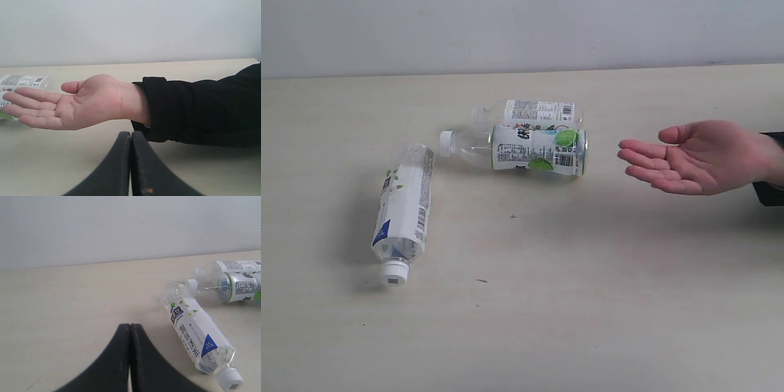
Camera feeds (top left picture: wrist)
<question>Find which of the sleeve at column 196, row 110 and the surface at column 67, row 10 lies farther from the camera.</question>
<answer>the surface at column 67, row 10</answer>
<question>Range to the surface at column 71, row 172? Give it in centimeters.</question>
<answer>approximately 32.8 centimeters</answer>
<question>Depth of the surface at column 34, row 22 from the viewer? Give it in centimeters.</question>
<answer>approximately 59.9 centimeters</answer>
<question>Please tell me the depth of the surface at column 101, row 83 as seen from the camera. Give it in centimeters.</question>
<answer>approximately 24.7 centimeters</answer>
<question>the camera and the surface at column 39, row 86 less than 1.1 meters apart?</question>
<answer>yes</answer>
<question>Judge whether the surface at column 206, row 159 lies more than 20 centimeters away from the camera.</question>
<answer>yes</answer>
